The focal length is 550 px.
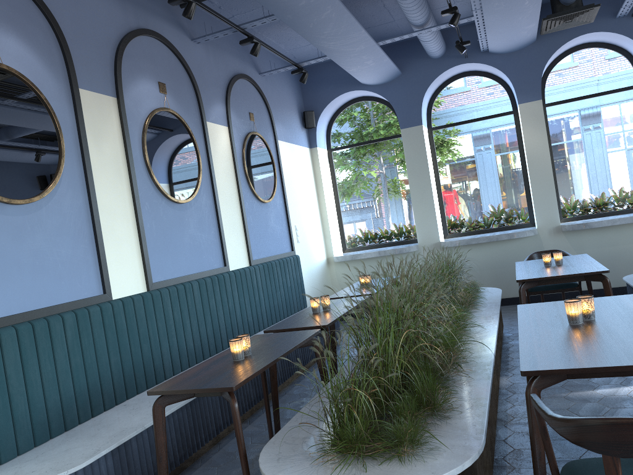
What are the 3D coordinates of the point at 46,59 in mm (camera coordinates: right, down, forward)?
(-1805, -1190, 3659)

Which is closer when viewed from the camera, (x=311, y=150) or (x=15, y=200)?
(x=15, y=200)

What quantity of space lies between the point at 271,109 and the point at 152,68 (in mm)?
2512

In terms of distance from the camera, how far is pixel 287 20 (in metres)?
5.16

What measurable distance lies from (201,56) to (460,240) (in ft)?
13.4

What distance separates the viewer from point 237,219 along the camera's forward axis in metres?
5.85

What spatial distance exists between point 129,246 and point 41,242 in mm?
815

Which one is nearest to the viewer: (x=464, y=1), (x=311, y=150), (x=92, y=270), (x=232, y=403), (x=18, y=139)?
(x=232, y=403)

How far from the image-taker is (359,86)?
808 centimetres

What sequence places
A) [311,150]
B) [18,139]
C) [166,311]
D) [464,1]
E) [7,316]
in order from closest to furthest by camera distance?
[7,316] → [18,139] → [166,311] → [464,1] → [311,150]

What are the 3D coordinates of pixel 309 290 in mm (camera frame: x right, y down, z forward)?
(-97, 733, 7515)

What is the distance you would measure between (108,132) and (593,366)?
141 inches

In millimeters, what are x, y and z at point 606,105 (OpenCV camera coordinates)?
(3947, -1795, 7456)

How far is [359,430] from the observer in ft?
7.39

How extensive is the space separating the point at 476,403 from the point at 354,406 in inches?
28.3

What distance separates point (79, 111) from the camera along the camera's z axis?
12.6ft

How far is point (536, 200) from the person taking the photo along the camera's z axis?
7361 millimetres

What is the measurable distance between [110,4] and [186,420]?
326 centimetres

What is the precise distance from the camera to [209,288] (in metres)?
5.00

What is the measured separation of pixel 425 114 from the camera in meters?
8.14

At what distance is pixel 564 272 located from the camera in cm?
458

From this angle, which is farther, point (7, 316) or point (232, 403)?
point (7, 316)

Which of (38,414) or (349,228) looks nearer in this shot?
(38,414)
